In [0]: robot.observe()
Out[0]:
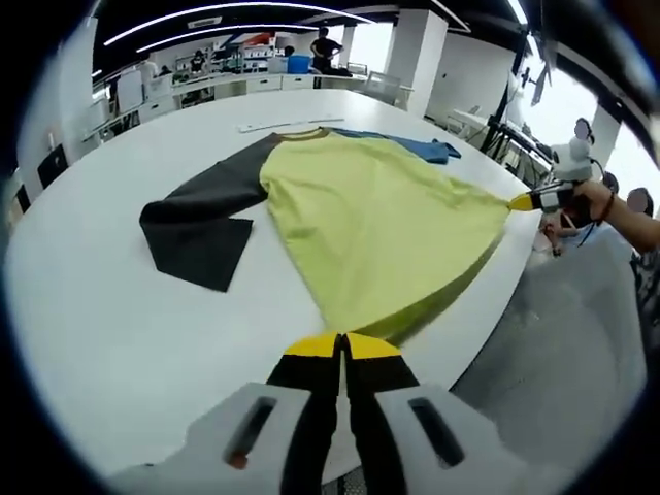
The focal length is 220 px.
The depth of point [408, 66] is 3073mm.
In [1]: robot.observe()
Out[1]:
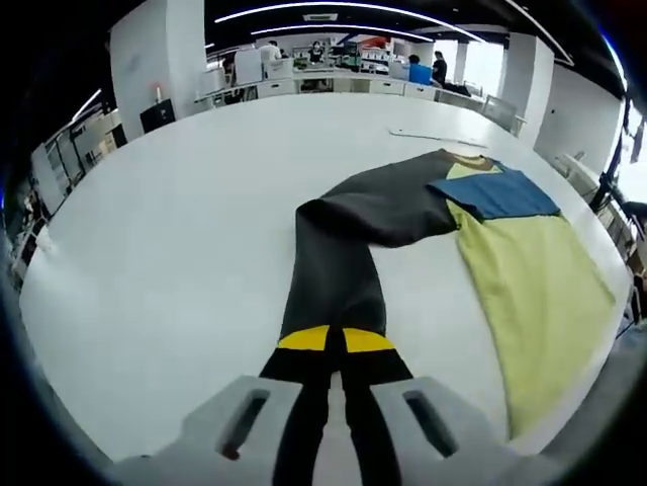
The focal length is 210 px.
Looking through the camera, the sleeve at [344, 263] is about 170mm away.
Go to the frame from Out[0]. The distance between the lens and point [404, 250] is 224mm.
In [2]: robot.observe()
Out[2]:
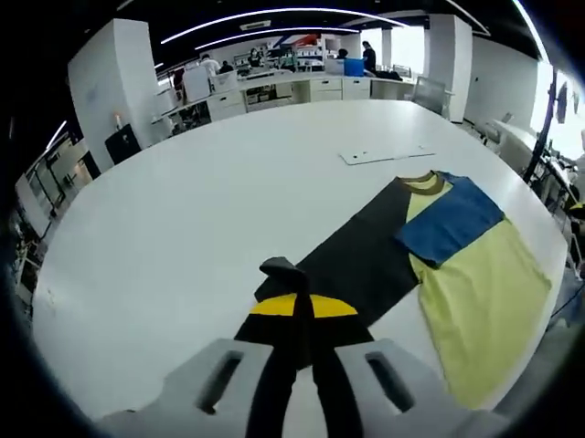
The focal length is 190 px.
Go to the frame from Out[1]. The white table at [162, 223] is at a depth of 231mm.
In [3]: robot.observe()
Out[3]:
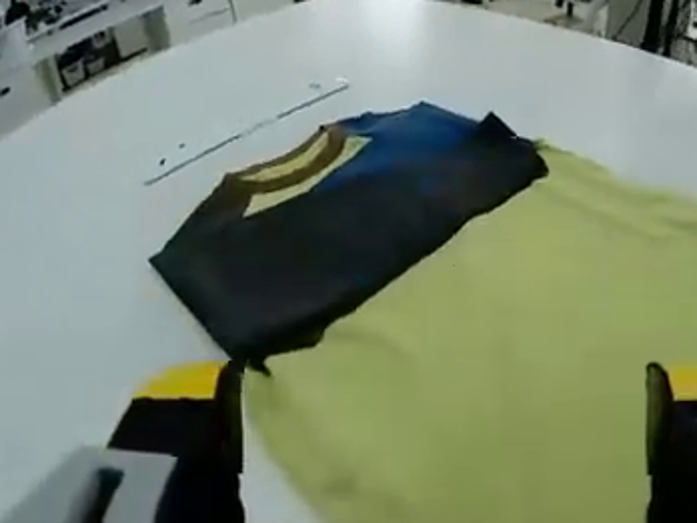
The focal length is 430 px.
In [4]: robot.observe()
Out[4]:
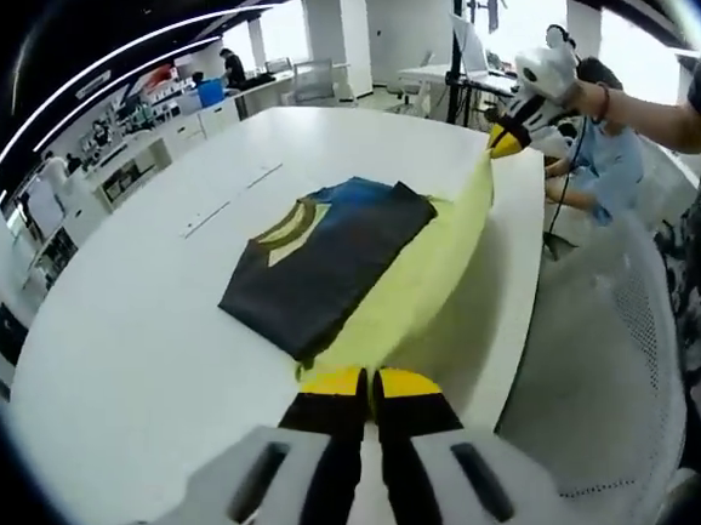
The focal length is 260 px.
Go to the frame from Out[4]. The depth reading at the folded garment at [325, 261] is 342mm.
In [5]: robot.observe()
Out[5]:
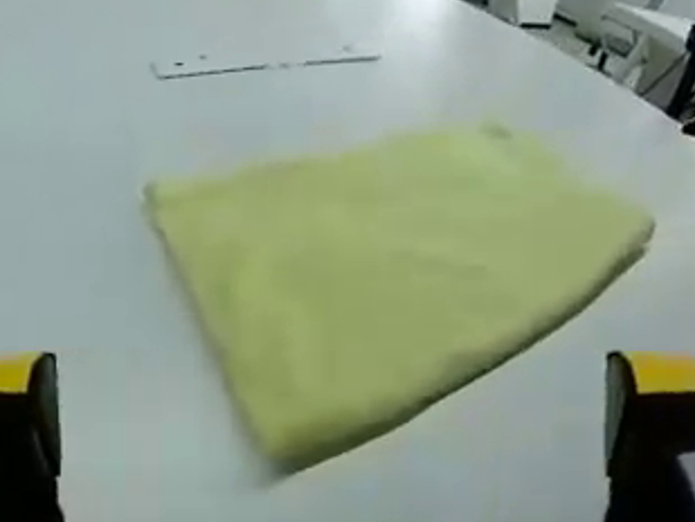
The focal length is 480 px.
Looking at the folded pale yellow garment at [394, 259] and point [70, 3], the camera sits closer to the folded pale yellow garment at [394, 259].
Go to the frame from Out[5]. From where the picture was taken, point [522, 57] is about 711mm away.
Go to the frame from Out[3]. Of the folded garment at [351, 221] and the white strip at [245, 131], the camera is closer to the folded garment.
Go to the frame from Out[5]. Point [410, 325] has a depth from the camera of 277mm.
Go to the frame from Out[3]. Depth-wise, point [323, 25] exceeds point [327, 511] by 590mm.
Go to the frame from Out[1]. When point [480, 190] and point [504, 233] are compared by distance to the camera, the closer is point [504, 233].
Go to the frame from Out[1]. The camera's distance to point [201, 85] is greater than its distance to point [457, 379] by 1344mm.
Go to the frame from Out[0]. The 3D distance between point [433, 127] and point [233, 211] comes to 799mm.
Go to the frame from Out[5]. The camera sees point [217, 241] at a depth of 294mm.
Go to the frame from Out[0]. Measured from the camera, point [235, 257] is 192mm away.
